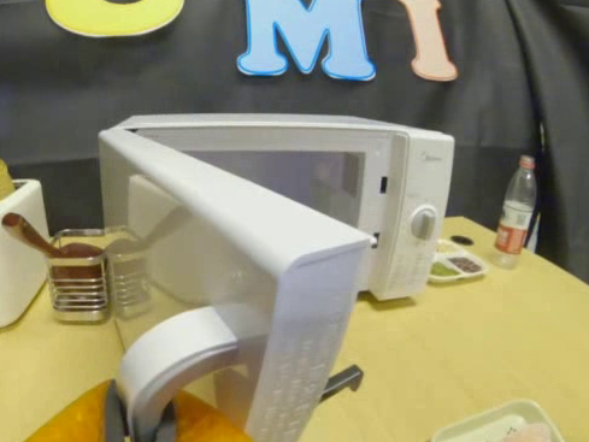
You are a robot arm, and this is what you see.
Depth to the spot at x=210, y=272, please.
about 5.2 inches
What's the spatial distance between the spot at x=228, y=299 and the white microwave located at x=389, y=182?
about 16.9 inches
How far is the spot at x=76, y=11 away from the divided snack dish located at x=455, y=266?
about 37.0 inches
Is the divided snack dish located at x=455, y=266 more than 12 inches from where the picture was taken? Yes or no?
yes
Depth to the spot at x=22, y=426, please.
about 9.4 inches
Depth estimate for the spot at x=76, y=11, please.
about 23.0 inches
